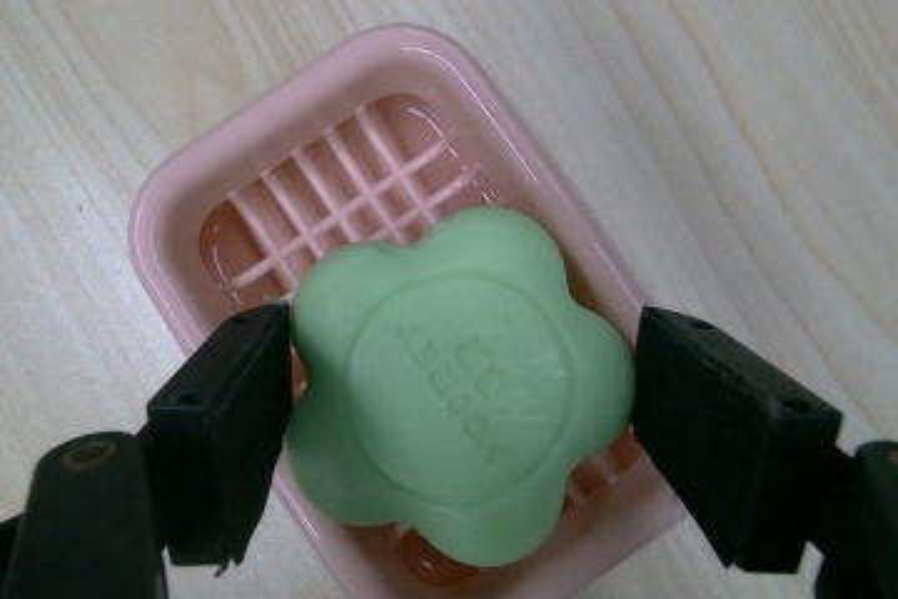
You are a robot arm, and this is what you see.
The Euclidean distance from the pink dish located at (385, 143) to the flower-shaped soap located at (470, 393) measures 66 mm.
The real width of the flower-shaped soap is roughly 50 mm.
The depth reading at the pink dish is 127 mm.
